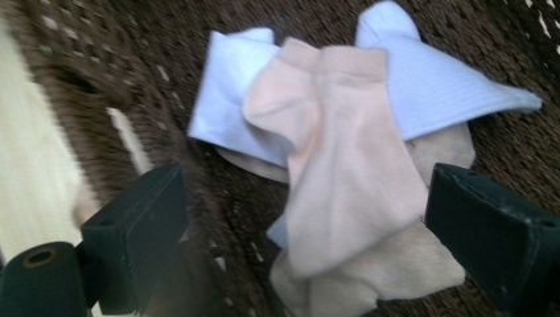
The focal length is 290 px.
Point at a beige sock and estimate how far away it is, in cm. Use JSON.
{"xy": [358, 194], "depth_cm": 15.3}
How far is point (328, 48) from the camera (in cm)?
17.6
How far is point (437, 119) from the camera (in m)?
0.158
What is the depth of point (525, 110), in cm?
15.6
